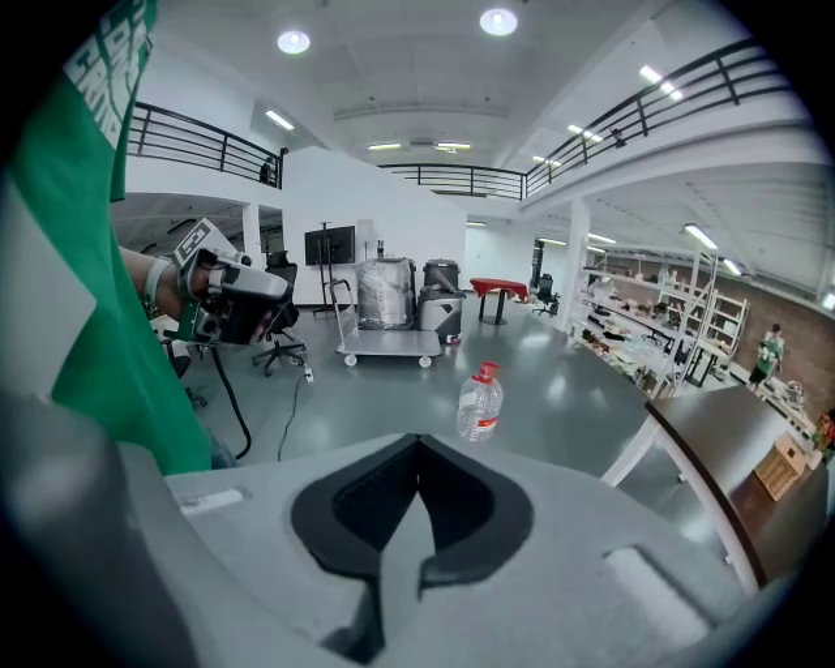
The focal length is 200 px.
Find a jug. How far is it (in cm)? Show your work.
Position in the image: (480, 402)
Opposite edges: (460, 398), (501, 405)
Size in the image = sqrt((501 - 460)^2 + (405 - 398)^2) = 42 px
True size ≈ 23.3 cm
Depth = focal length * true size / size in the image = 200 * 23.3 / 42 = 111.0 cm
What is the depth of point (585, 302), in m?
2.861
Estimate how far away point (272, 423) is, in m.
1.219
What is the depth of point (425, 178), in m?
4.526
